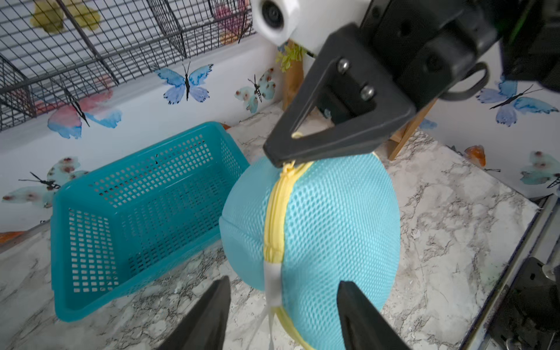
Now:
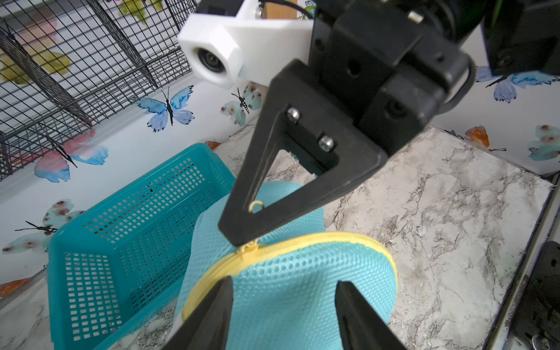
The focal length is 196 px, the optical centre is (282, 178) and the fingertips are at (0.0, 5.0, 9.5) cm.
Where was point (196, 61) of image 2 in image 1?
[259, 15]
